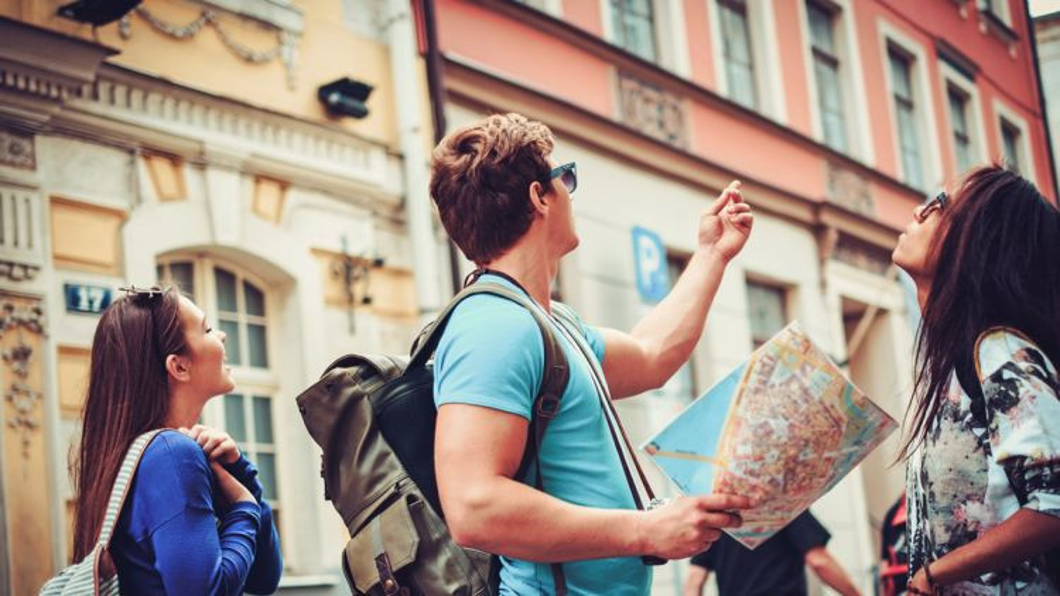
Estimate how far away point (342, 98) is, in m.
9.24
